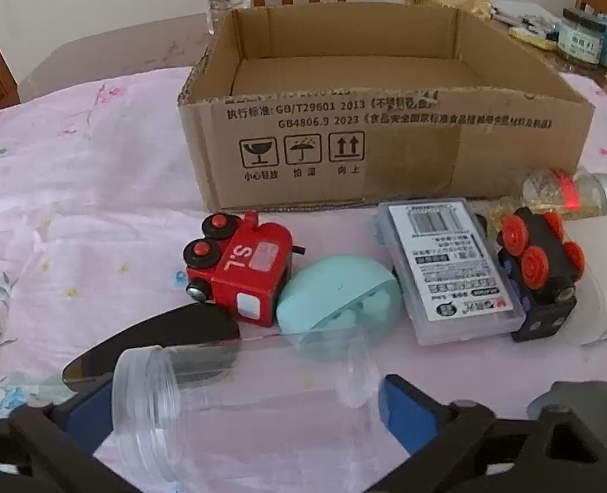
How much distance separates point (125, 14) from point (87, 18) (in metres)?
0.131

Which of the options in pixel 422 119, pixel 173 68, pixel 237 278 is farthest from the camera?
pixel 173 68

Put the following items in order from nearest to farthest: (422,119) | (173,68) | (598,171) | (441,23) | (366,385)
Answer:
(366,385) < (422,119) < (598,171) < (441,23) < (173,68)

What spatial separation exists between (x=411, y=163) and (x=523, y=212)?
2.84 inches

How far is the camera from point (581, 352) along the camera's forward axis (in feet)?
0.606

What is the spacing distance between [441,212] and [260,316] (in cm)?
11.5

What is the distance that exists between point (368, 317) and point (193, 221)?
4.91 inches

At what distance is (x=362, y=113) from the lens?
215 millimetres

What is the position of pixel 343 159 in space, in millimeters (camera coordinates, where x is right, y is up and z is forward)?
(23, 49, 236)

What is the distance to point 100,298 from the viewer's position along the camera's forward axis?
21.4cm

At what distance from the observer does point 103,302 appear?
0.693 feet

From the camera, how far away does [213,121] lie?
0.696 ft

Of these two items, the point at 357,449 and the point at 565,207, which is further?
the point at 565,207

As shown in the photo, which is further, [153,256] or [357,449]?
[153,256]

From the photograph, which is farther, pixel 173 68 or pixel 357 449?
pixel 173 68

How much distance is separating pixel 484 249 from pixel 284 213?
11.8cm

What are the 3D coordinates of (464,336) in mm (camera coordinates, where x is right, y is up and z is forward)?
(74, -39, 182)

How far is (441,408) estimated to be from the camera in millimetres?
108

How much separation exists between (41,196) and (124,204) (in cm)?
7.9

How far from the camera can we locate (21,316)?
20.1 centimetres

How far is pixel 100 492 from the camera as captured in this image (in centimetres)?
5.6

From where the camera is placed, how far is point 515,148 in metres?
0.232

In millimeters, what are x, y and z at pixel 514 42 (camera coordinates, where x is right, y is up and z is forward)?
(181, 172, 299)
